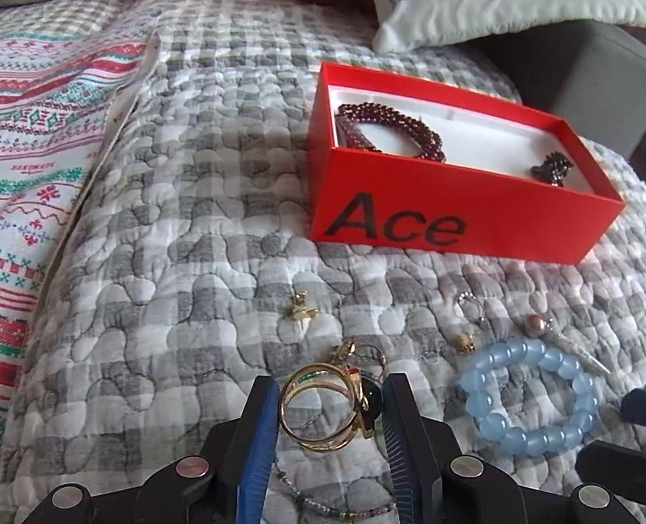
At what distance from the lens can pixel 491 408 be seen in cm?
16.3

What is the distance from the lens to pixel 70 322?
0.167m

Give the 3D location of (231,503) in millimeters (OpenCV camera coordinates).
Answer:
(-18, 45, 69)

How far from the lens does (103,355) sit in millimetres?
155

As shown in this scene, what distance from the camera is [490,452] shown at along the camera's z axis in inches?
6.01

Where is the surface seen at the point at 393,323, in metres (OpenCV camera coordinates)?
(0.032, 0.028, 0.190)

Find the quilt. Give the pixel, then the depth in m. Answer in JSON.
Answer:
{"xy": [197, 243], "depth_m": 0.200}

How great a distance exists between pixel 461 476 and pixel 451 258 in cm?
16.7

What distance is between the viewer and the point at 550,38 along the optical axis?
0.405 m

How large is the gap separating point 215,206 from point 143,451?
0.428 feet

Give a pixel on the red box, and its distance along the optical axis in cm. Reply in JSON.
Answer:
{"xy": [448, 223], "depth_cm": 21.0}

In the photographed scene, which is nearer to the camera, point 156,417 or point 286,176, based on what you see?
point 156,417

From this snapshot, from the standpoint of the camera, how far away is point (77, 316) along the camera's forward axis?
0.555 feet

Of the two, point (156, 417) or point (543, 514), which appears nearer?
point (543, 514)

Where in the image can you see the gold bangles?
(326,411)

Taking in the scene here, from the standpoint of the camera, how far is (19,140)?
0.946 ft

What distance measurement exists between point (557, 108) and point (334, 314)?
41.8 cm

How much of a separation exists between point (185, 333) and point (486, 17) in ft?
1.492

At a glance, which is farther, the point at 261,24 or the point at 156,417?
the point at 261,24

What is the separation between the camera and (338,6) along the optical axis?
1.868ft
